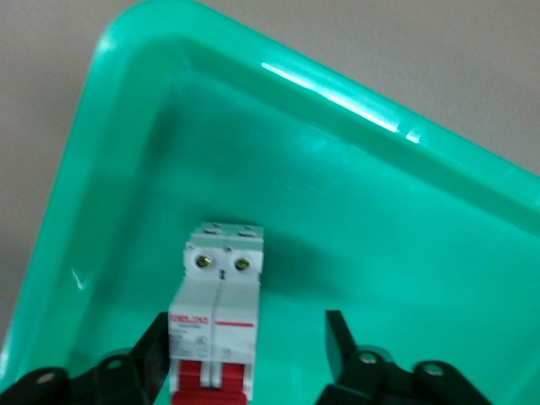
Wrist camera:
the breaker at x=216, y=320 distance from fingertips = 0.039 meters
